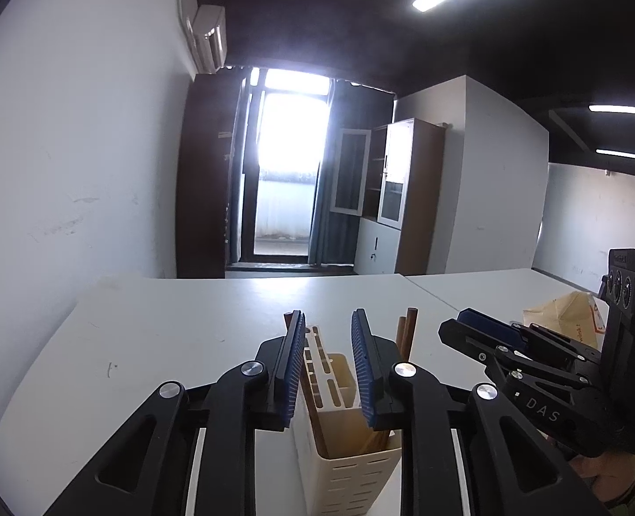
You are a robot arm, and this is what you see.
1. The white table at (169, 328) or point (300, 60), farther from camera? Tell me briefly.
Point (300, 60), by depth.
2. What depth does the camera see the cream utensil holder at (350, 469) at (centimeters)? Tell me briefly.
About 15 cm from the camera.
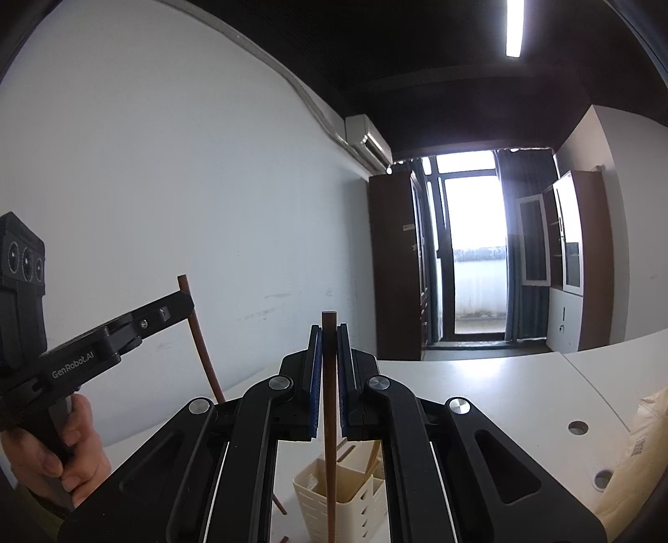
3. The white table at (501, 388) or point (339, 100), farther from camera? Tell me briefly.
Point (339, 100), by depth.
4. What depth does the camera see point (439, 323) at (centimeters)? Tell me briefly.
About 280 cm from the camera.
